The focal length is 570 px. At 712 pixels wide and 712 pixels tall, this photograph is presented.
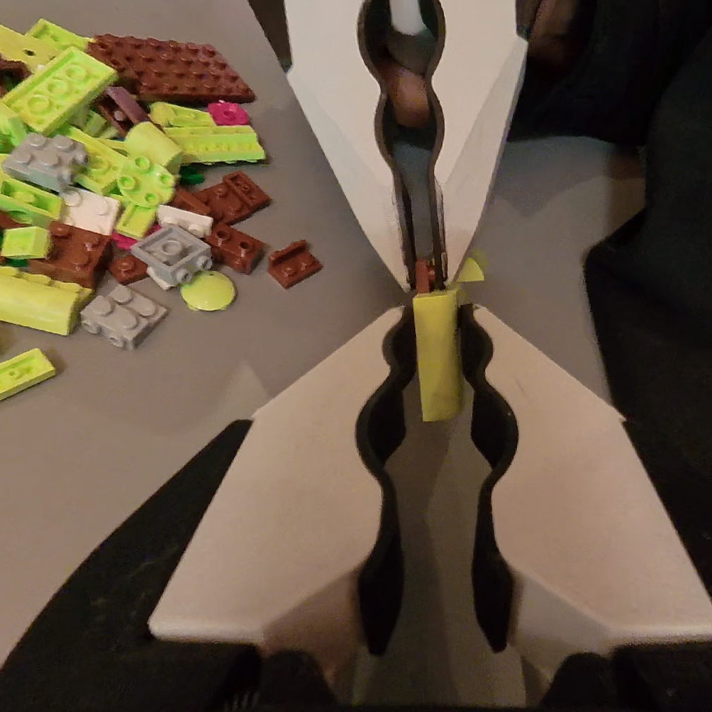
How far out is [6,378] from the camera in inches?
6.54

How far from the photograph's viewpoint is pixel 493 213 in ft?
0.825

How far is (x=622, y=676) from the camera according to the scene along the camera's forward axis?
57 mm

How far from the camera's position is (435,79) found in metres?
0.142

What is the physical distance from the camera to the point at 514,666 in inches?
6.05

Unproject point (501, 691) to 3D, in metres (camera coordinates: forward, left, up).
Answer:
(0.150, -0.041, -0.091)

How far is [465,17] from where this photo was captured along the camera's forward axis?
0.469 ft

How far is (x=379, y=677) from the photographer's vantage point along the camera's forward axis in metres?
0.147

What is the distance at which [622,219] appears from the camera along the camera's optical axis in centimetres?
27.2

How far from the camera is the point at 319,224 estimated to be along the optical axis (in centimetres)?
22.4
